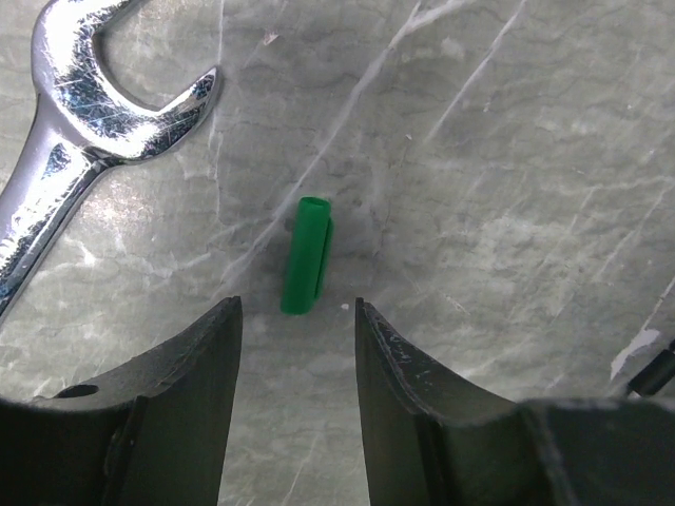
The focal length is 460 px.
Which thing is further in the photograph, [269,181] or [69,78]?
[269,181]

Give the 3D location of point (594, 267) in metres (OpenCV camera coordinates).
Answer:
(0.111, 0.006, 0.200)

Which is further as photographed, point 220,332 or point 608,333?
point 608,333

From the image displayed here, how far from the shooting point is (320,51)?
140 millimetres

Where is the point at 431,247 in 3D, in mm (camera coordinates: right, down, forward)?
(36, -2, 178)

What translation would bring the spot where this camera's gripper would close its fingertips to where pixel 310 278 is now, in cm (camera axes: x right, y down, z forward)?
(0.3, -0.9, 1.5)

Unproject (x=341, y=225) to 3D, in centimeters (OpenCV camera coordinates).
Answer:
(0.1, -1.0, 16.6)

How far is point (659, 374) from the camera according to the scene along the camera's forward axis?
229 mm

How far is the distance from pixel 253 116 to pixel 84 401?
0.336 ft

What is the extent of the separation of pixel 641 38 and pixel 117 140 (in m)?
0.179

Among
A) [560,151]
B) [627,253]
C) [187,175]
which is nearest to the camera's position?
[187,175]

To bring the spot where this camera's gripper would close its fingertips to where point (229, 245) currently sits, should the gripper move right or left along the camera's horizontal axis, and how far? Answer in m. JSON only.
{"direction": "left", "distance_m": 0.025}

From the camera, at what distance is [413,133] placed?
6.21 inches

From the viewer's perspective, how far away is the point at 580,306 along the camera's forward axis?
0.682 ft

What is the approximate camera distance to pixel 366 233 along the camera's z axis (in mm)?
169

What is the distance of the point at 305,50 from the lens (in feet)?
0.457

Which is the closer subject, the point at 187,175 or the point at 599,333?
the point at 187,175

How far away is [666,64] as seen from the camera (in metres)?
0.169

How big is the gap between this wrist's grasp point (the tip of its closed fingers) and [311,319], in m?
0.031

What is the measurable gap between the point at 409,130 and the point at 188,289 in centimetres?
9.6

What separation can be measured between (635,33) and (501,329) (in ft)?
0.399

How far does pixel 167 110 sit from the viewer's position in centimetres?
13.1

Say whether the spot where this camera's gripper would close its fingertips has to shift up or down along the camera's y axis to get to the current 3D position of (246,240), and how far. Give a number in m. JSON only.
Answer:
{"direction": "up", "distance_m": 0.023}

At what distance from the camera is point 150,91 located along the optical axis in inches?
5.28

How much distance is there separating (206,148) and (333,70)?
0.047 metres

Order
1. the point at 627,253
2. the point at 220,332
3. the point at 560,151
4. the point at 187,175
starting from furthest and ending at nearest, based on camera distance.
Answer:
the point at 627,253, the point at 560,151, the point at 187,175, the point at 220,332

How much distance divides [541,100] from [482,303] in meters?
0.082
